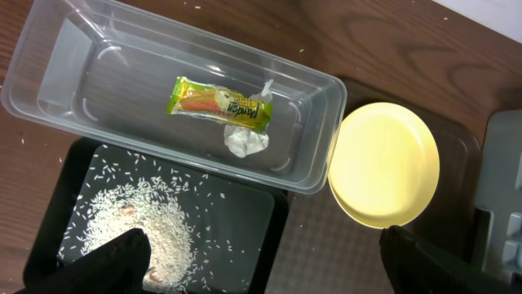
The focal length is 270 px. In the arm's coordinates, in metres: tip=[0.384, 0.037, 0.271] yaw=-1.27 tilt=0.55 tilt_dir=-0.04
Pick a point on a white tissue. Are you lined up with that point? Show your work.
White tissue: at (245, 142)
Going straight down, the gripper lands at: (221, 184)
Error right in the image ≈ 0.029 m
Error up in the image ≈ 0.056 m
Image right, in the arm's axes = (cos(yaw), sin(yaw)) = (cos(-1.27), sin(-1.27)) = (0.296, -0.955)
Image up, in the arm's axes = (-sin(yaw), cos(yaw)) = (0.955, 0.296)
Move = error right × image right + error up × image up = 0.029 × (0.296, -0.955) + 0.056 × (0.955, 0.296) = (0.062, -0.011) m
New position = tip + move = (0.384, 0.037) + (0.062, -0.011) = (0.446, 0.026) m
Length of the move = √(0.062² + (-0.011)²) = 0.063 m
Lined up (within 0.02 m)? 0.063 ≥ 0.02, so no
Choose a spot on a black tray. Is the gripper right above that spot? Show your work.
Black tray: at (253, 233)
Going straight down, the gripper lands at: (221, 184)
Error right in the image ≈ 0.045 m
Error up in the image ≈ -0.070 m
Image right, in the arm's axes = (cos(yaw), sin(yaw)) = (cos(-1.27), sin(-1.27)) = (0.296, -0.955)
Image up, in the arm's axes = (-sin(yaw), cos(yaw)) = (0.955, 0.296)
Move = error right × image right + error up × image up = 0.045 × (0.296, -0.955) + (-0.070) × (0.955, 0.296) = (-0.054, -0.064) m
New position = tip + move = (0.384, 0.037) + (-0.054, -0.064) = (0.330, -0.027) m
Length of the move = √((-0.054)² + (-0.064)²) = 0.084 m
Lined up (within 0.02 m)? 0.084 ≥ 0.02, so no
